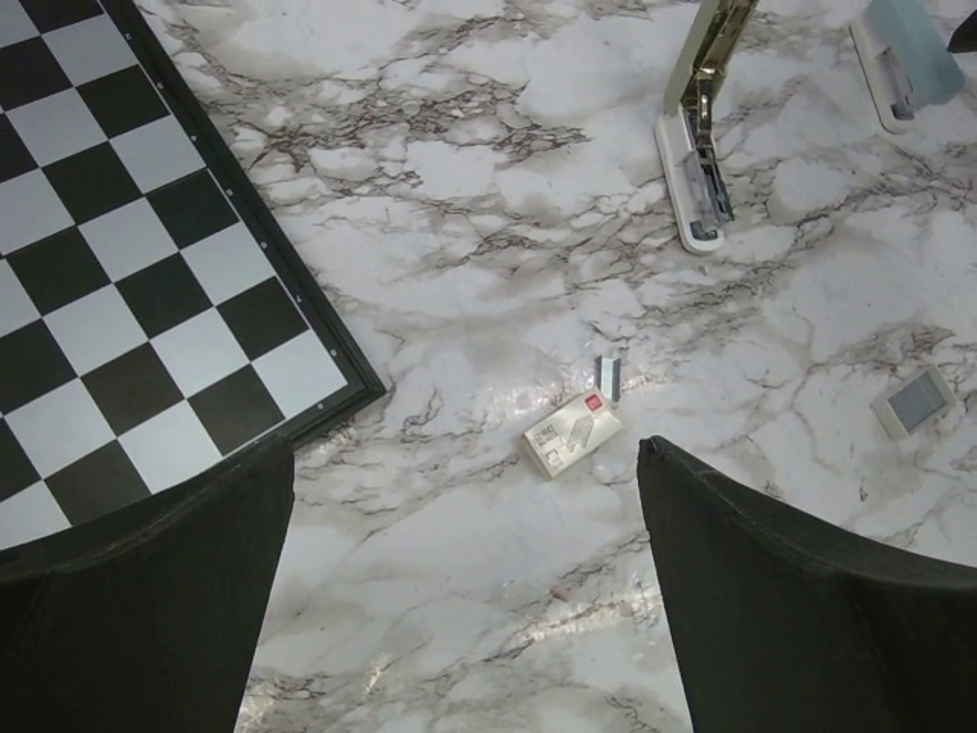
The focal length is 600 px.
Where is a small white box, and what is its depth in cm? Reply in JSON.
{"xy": [585, 423], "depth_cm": 34.8}
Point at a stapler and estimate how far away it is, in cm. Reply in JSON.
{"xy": [683, 130], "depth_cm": 39.2}
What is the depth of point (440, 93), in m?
0.390
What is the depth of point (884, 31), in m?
0.464
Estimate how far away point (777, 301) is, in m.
0.413
